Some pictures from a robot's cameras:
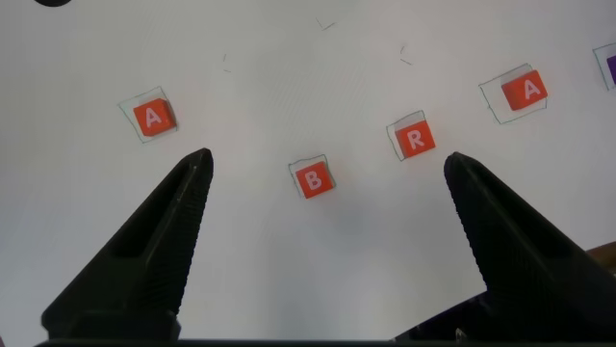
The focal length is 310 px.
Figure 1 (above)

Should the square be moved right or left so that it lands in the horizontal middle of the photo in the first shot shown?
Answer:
left
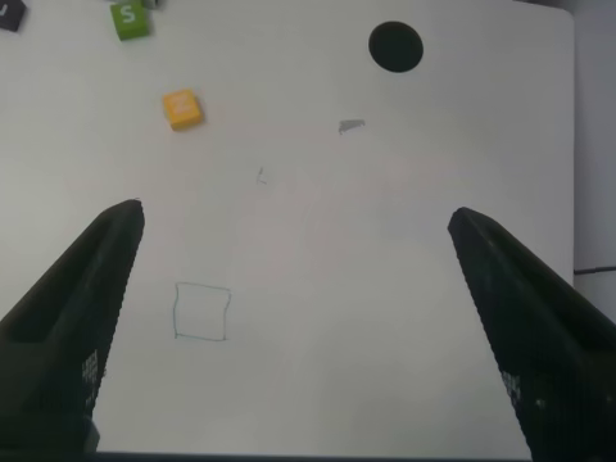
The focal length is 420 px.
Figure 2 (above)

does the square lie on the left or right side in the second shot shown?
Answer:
left
